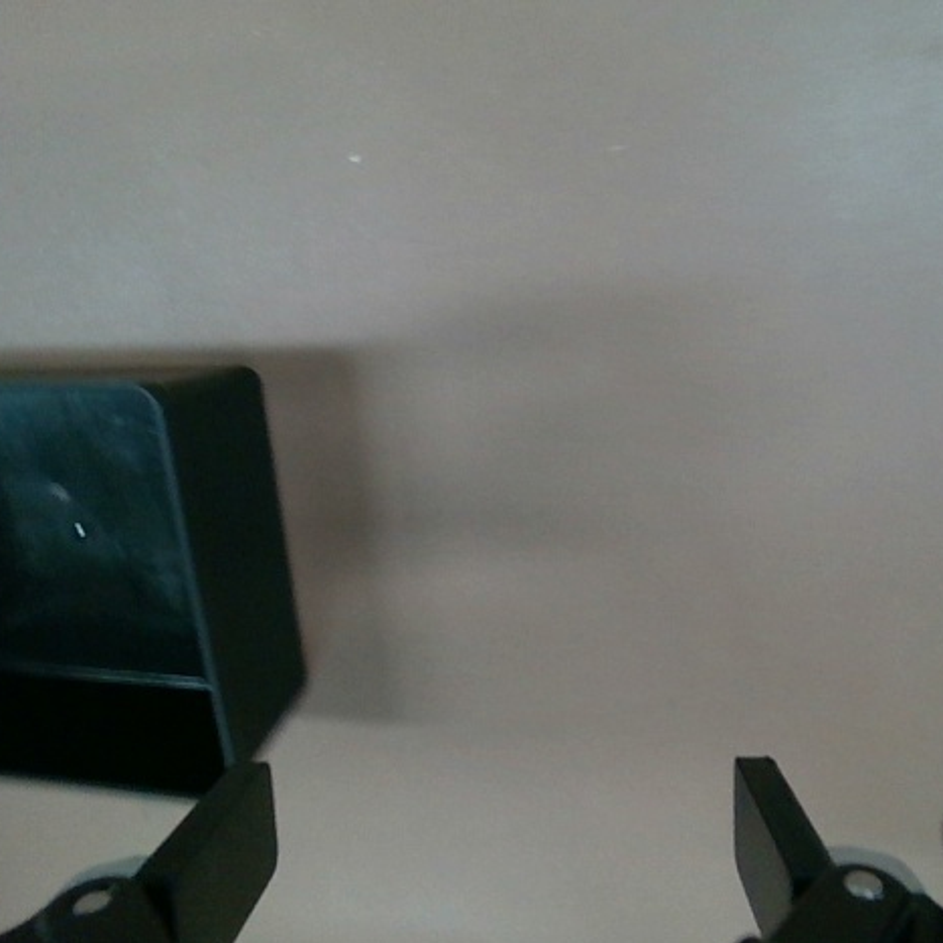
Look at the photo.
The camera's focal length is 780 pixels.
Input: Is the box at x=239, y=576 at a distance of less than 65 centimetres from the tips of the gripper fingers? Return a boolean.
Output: True
